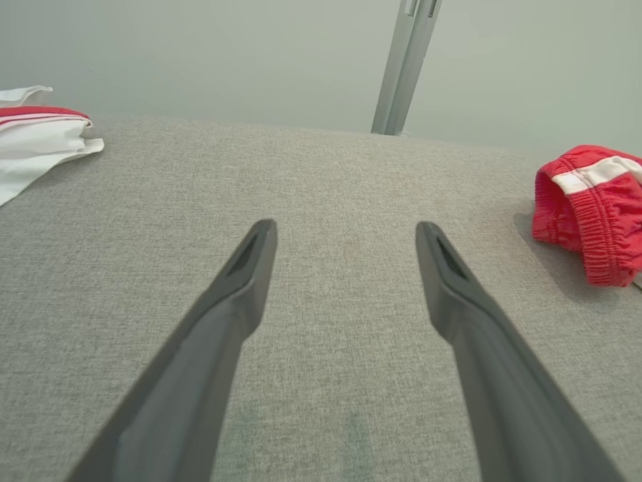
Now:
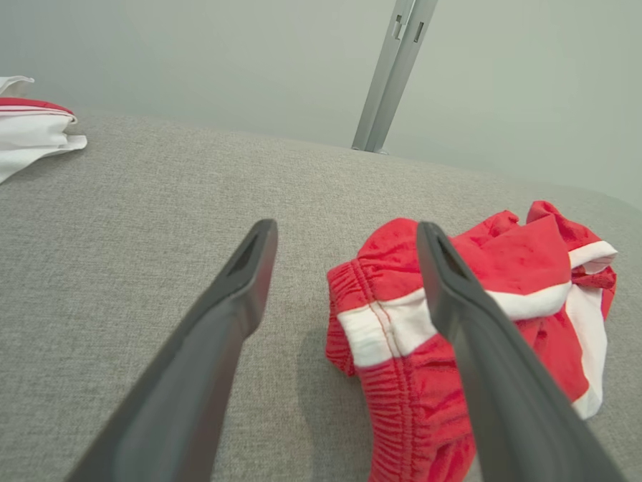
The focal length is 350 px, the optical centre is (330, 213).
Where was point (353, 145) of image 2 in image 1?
[372, 129]
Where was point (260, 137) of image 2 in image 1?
[275, 127]
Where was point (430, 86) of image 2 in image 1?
[449, 62]
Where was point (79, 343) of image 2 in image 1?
[101, 341]
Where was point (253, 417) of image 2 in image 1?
[276, 410]
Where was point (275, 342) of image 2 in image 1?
[296, 333]
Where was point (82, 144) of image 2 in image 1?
[100, 147]
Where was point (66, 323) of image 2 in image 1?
[88, 323]
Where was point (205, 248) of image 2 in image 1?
[222, 242]
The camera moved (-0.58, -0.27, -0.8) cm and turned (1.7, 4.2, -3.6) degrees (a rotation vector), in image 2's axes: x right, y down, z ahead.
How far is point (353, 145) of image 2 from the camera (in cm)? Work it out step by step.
In image 1: (372, 129)
Lens distortion: small
Corrected for the turn = (372, 129) rotated by (-1.7, -4.2, 3.6) degrees = (351, 142)
Disparity in y = 142 - 145 = -3 px, too small to triangulate
Estimated depth ≈ 74.1 cm
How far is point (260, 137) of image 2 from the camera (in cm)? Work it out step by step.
In image 1: (275, 127)
Lens distortion: small
Corrected for the turn = (275, 127) rotated by (-1.7, -4.2, 3.6) degrees = (254, 133)
Disparity in x = 254 - 260 = -6 px, too small to triangulate
Estimated depth ≈ 39.4 cm
